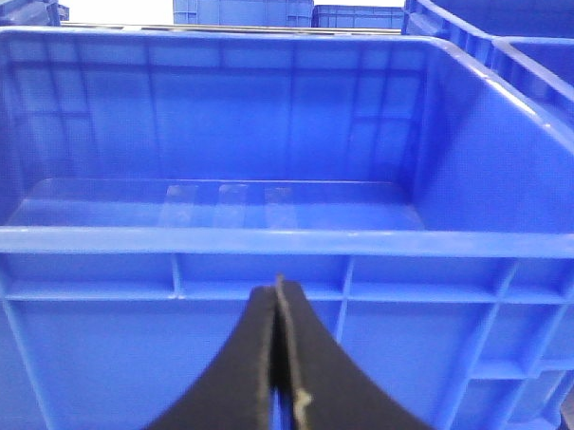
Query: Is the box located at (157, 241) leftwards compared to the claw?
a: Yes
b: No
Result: a: Yes
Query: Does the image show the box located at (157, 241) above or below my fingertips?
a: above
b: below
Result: a: above
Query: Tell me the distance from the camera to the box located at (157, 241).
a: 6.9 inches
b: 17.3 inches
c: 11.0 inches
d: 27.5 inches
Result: a: 6.9 inches
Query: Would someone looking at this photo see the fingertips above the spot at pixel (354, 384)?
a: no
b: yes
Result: b: yes
